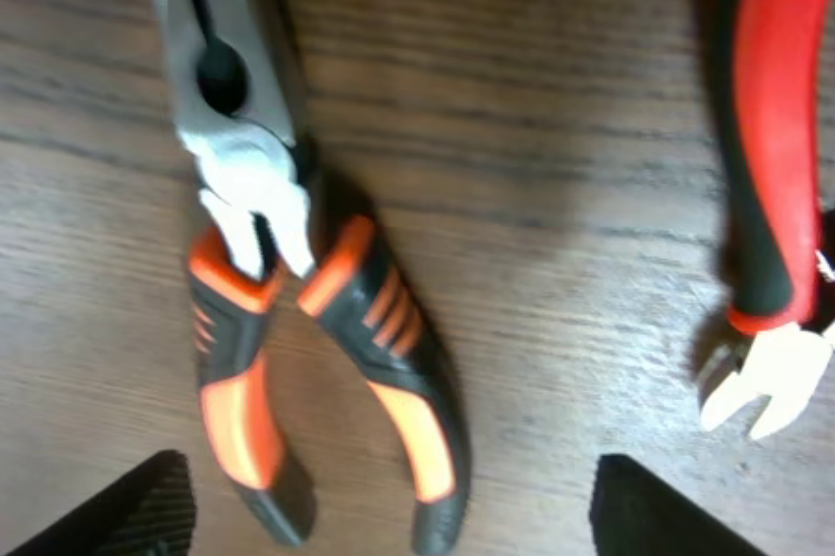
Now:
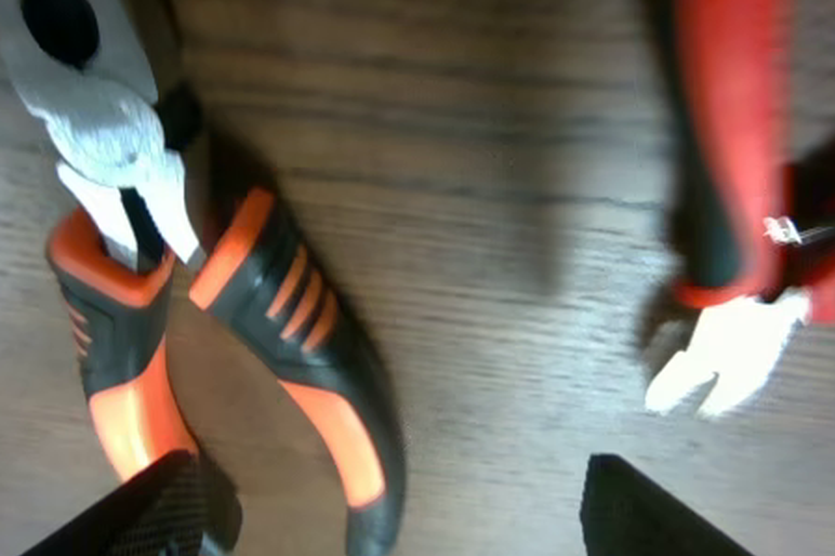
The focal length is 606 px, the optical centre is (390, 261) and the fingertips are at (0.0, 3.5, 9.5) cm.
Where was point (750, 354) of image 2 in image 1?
[794, 379]
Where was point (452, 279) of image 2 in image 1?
[522, 300]
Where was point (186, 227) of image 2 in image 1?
[304, 247]
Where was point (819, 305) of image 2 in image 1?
out of view
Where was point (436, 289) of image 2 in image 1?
[507, 308]
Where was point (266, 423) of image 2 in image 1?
[349, 423]
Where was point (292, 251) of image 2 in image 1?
[385, 270]
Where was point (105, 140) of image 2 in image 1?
[244, 173]
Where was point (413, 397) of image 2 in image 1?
[481, 406]
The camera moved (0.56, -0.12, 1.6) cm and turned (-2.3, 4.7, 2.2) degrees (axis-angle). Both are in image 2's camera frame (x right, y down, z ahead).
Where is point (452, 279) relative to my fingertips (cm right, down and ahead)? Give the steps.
Match in image 1: (522, 300)
Lens distortion: small
Corrected for the turn = (522, 300) rotated by (2.3, -4.7, -2.2) degrees = (471, 271)
Disparity in x = 471 - 452 = 19 px
Pixels from centre = 471 - 390 = 81 px
Depth = (focal length * move right - pixels from centre * move ahead) / disparity = (606 * 0.56 - 81 * 1.6) / 19 = (339.36 - 129.6) / 19 = 209.76 / 19 = 11.0 cm
Right of the camera = (x - centre x) * depth / focal length = (452 - 390) * 11.0 / 606 = 1.1 cm
Down from the camera = (y - centre y) * depth / focal length = (279 - 261) * 11.0 / 606 = 0.3 cm
From the fingertips = (right, down, depth) - fingertips = (1.1, 0.3, 11.0) - (0.0, 3.5, 9.5) = (1.1, -3.2, 1.5) cm
Between the fingers? no
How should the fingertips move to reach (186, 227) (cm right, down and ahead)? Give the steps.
Match in image 1: (304, 247)
Lens distortion: small
Corrected for the turn = (304, 247) rotated by (2.3, -4.7, -2.2) degrees = (251, 227)
Disparity in x = 251 - 186 = 65 px
Pixels from centre = 251 - 390 = -139 px
Depth = (focal length * move right - pixels from centre * move ahead) / disparity = (606 * 0.56 - (-139) * 1.6) / 65 = (339.36 - (-222.4)) / 65 = 561.76 / 65 = 8.6 cm
Right of the camera = (x - centre x) * depth / focal length = (186 - 390) * 8.6 / 606 = -2.9 cm
Down from the camera = (y - centre y) * depth / focal length = (227 - 261) * 8.6 / 606 = -0.5 cm
From the fingertips = (right, down, depth) - fingertips = (-2.9, -0.5, 8.6) - (0.0, 3.5, 9.5) = (-2.9, -4.0, -0.9) cm
Between the fingers? no
